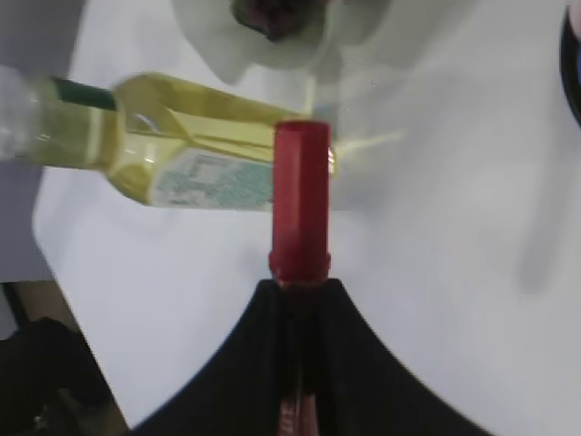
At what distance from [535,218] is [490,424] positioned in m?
0.107

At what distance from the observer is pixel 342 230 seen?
12.68 inches

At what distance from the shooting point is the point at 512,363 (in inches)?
9.64

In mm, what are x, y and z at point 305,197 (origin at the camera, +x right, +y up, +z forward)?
(3, 4, 101)

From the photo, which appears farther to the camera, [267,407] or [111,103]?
[111,103]

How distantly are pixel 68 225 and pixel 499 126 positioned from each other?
0.565 meters

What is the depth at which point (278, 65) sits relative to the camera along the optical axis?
0.951 ft

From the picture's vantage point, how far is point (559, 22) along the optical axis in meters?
0.228

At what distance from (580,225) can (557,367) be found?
67 millimetres

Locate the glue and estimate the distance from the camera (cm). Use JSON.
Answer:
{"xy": [300, 201], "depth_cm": 10.1}

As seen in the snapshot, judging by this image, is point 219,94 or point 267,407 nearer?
point 267,407

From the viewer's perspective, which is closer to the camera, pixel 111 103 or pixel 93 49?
pixel 111 103

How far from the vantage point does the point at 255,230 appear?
1.262 ft

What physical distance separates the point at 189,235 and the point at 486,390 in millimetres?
285

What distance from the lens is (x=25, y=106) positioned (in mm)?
205

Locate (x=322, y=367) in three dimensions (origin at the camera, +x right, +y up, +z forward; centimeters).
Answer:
(0.6, -3.0, 9.9)

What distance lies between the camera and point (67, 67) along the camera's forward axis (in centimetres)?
98.6

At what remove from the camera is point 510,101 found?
0.245 m
